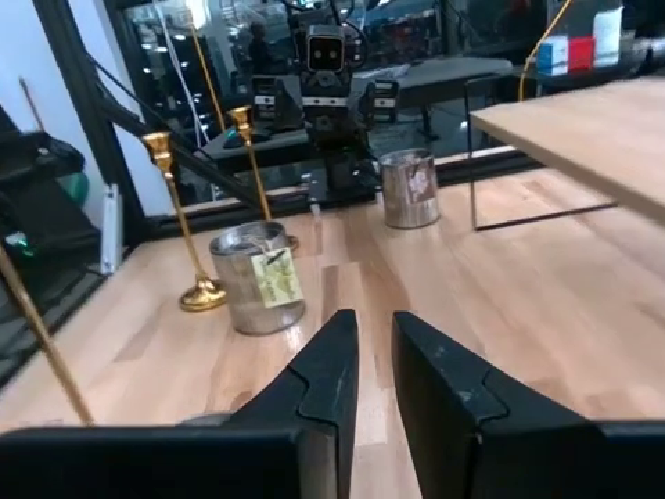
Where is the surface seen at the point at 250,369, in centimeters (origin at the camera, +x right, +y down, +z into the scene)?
(-7.2, 10.5, 39.5)

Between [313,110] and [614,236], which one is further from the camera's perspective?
[313,110]

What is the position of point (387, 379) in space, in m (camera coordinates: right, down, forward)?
(0.043, 0.101, 0.350)

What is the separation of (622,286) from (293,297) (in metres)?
0.301

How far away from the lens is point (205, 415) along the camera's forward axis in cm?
34.9

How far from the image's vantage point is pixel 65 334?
52.0 cm

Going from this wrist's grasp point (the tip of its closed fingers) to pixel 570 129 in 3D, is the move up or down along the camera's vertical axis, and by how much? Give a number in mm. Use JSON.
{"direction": "up", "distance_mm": 115}

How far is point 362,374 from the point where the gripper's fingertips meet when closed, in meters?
0.266

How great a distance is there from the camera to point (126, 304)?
56.9 cm

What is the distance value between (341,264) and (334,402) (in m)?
0.492

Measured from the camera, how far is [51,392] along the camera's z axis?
1.366 ft

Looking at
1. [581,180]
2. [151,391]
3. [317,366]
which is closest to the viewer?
[317,366]

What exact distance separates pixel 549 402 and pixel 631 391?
0.963ft

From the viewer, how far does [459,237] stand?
556mm

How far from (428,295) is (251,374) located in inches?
7.40

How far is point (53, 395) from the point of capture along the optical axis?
0.413m

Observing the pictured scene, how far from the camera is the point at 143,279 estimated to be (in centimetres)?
63.1

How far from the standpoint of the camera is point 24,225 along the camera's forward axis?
32.12 inches

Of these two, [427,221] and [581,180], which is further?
[427,221]

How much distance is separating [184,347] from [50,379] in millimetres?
133

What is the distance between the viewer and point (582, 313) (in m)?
0.375

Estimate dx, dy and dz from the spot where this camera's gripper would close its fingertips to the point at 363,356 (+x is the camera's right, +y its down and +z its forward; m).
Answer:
(0.015, 0.073, 0.273)

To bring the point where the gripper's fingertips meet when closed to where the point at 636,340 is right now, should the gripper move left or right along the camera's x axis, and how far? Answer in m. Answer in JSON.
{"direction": "right", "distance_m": 0.219}

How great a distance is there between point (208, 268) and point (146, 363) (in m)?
0.208

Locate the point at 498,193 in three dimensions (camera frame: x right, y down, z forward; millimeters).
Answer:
(249, -84, 669)

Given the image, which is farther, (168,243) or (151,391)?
(168,243)

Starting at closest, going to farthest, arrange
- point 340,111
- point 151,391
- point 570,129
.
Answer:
point 570,129 → point 151,391 → point 340,111
